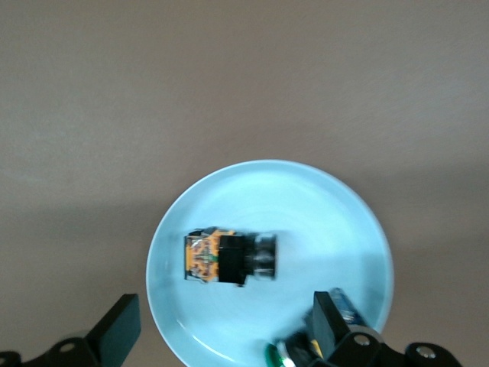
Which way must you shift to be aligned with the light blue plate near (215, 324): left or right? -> left
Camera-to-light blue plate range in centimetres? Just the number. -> 23.8
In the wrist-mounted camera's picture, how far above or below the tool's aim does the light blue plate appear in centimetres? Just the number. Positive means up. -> -5.5
